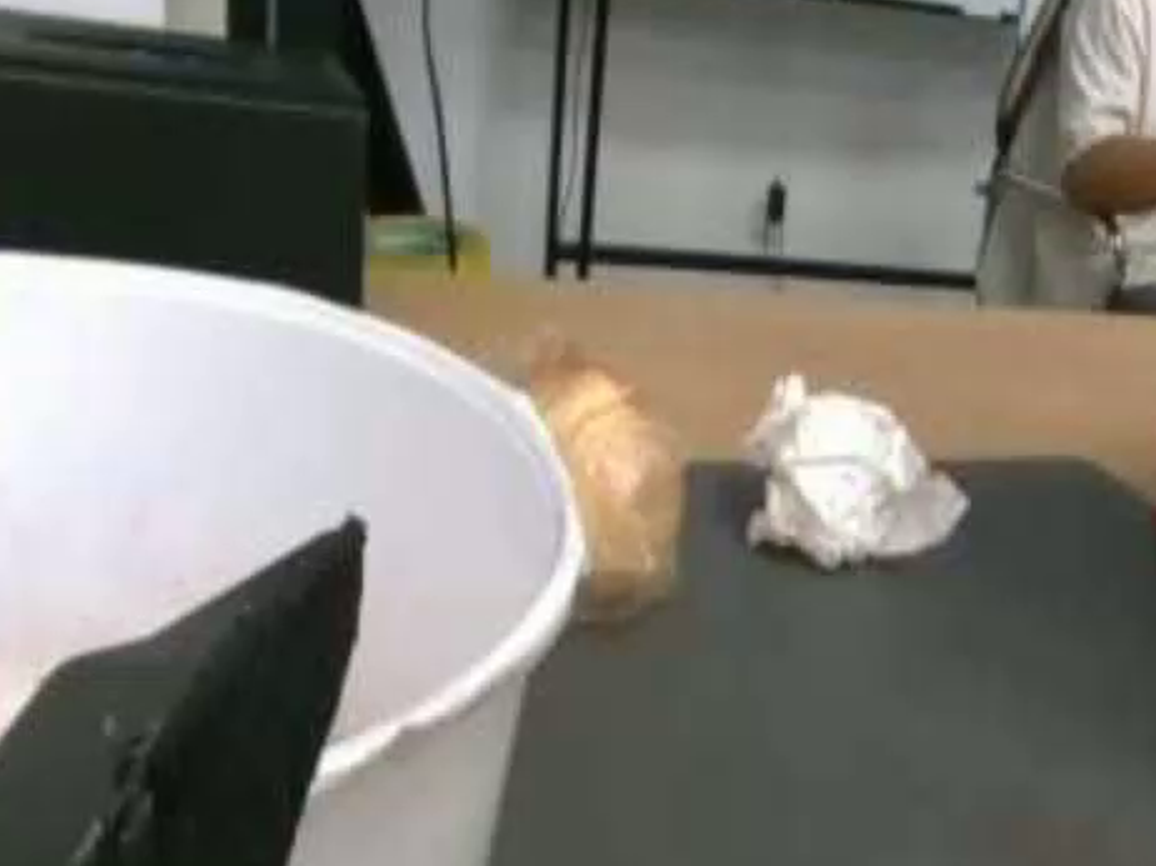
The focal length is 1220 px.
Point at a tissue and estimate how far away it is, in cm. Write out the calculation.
Pixel: (849, 471)
Opposite edges: (752, 452), (963, 523)
Apparent size = √((963 − 752)² + (523 − 452)²) = 223 px
Actual size ≈ 9.2 cm
Distance = focal length × actual size / apparent size = 1220 × 9.2 / 223 = 50.3 cm
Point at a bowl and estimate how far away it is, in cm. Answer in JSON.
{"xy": [33, 449], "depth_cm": 32.2}
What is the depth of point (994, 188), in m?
2.378
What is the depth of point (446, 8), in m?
2.783
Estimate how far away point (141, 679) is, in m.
0.096
